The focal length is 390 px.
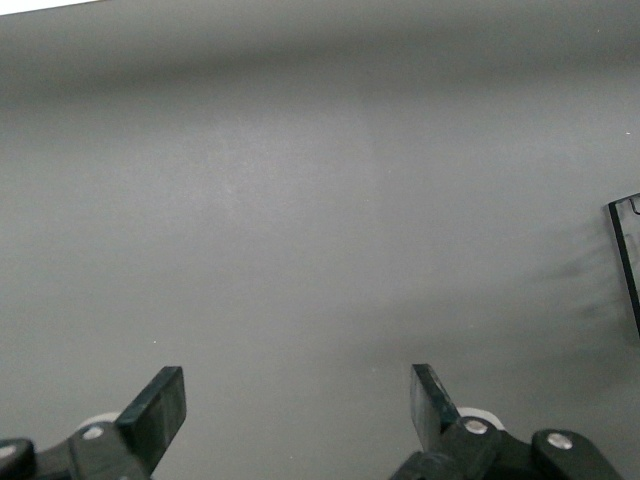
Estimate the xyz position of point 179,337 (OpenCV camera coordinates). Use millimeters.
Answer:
(-214, 139, 575)

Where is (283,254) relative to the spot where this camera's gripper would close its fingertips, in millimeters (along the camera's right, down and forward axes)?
(-47, -47, 402)

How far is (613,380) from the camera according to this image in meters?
0.572

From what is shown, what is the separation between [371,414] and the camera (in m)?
0.579

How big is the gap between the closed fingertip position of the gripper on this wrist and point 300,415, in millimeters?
460

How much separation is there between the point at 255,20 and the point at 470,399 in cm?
63.5

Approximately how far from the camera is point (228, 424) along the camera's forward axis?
1.911ft

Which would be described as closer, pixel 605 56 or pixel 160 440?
pixel 160 440

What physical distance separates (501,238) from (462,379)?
21.6 cm

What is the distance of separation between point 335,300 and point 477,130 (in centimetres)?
31.9

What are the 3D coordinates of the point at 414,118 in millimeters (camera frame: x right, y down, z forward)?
(131, -180, 553)

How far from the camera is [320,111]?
555 millimetres

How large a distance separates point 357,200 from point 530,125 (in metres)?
0.270

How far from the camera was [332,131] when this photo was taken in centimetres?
55.6

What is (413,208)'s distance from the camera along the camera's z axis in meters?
0.560

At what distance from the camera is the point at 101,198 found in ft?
1.852

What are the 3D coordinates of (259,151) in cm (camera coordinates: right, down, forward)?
(-9.2, -13.4, 55.8)

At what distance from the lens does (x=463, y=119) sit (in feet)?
1.813

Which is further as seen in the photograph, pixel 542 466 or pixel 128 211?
pixel 128 211

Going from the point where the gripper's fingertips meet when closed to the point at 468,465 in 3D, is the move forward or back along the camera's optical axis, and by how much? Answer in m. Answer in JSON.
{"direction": "back", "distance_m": 0.076}

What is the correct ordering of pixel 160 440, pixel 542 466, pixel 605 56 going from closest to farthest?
pixel 542 466, pixel 160 440, pixel 605 56

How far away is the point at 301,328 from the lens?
0.572m

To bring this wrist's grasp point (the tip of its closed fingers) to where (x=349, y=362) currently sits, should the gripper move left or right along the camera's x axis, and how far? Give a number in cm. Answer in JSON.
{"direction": "right", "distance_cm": 4.9}

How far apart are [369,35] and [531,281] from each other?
0.426 m

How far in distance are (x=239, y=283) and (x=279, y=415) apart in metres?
0.208

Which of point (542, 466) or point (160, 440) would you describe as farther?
point (160, 440)

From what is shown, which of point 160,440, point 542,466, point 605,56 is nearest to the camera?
point 542,466
